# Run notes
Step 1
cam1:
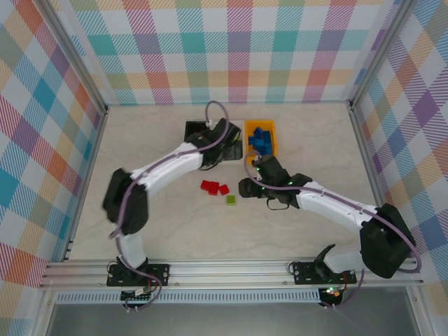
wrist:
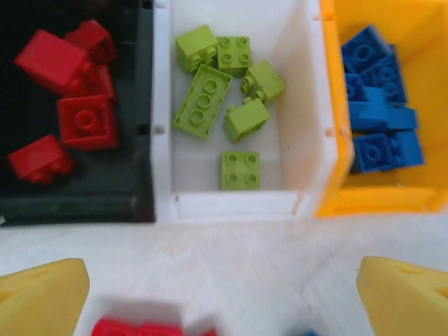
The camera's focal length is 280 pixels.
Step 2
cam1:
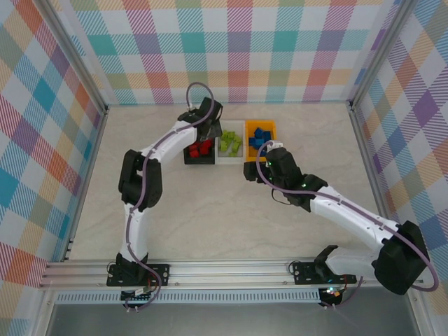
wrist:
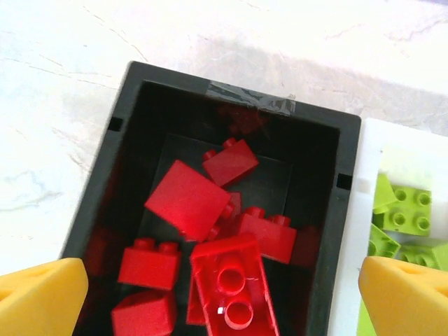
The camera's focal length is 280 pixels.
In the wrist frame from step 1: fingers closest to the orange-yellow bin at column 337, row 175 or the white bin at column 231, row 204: the white bin
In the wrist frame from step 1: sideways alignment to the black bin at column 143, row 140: left: 0.046 m
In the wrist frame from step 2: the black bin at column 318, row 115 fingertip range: 0.088 m
